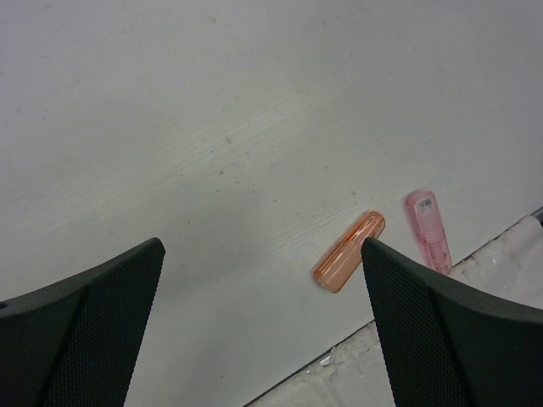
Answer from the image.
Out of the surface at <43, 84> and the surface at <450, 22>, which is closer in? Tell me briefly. The nearer one is the surface at <43, 84>.
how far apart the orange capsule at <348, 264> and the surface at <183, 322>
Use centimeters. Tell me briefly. Just about 14.9 cm.
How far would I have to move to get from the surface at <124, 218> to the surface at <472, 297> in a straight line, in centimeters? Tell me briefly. ~25.4 cm
